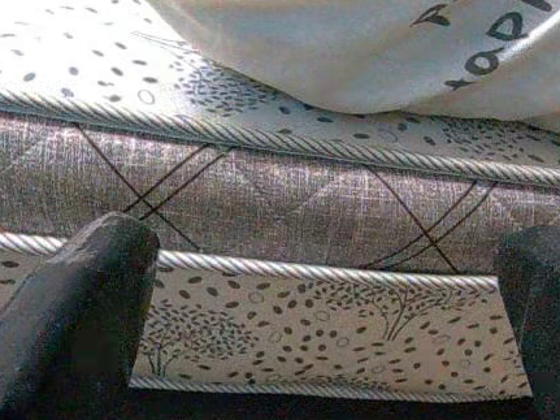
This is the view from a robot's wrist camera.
Work out whether point (120, 366) or point (451, 340) is the more distant one.
Answer: point (451, 340)
Give me the depth of the pillow at (389, 5). Report lengths in cm. Just the number.
Answer: 22.4
distance camera point (42, 60)
Report lengths in cm. Just the number.
Answer: 27.3
